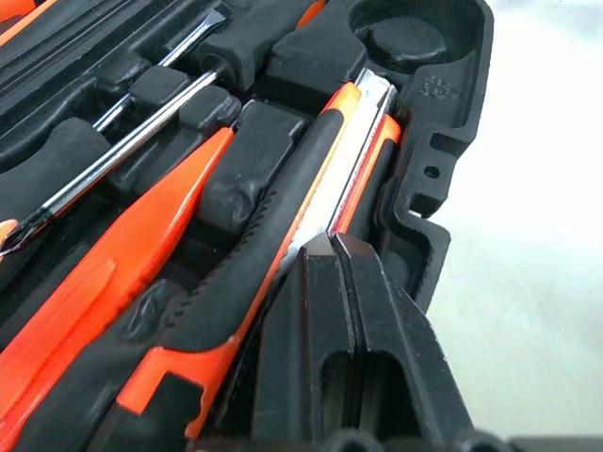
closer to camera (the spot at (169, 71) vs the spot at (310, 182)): The spot at (310, 182)
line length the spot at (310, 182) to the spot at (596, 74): 7 in
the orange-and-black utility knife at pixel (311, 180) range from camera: 4 in
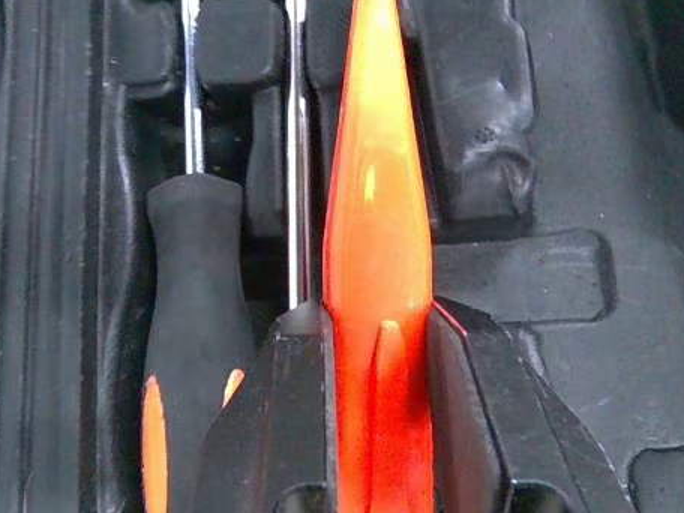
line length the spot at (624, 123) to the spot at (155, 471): 5 in
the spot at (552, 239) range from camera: 5 in
